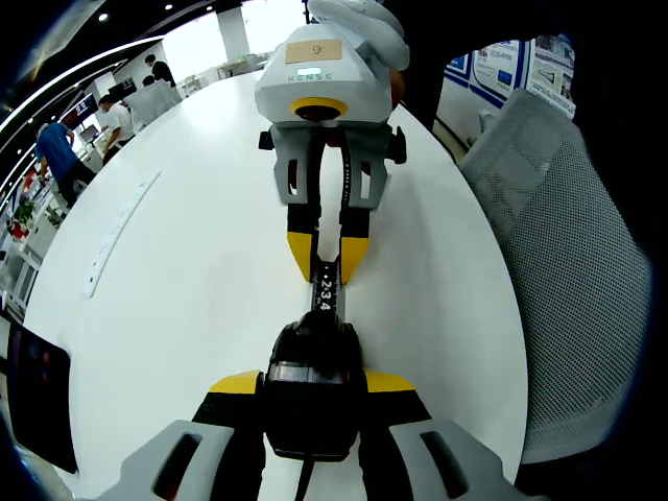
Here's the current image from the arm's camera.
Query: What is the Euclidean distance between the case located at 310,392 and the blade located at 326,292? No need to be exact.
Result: 0.11 meters
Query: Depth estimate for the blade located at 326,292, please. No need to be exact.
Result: 0.18 meters
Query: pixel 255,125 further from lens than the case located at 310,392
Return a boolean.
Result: true
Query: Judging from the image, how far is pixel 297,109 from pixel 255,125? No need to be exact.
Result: 0.42 meters
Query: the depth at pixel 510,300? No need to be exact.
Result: 0.17 meters
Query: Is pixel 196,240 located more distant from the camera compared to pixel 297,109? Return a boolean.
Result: true
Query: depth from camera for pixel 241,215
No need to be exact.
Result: 0.25 meters
